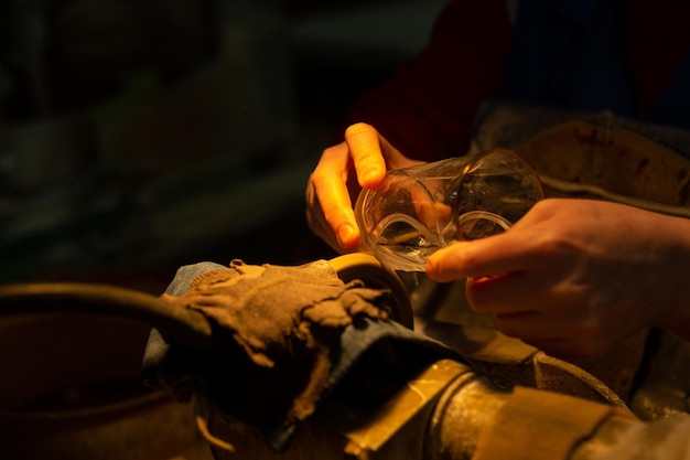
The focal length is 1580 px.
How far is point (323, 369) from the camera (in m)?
0.80
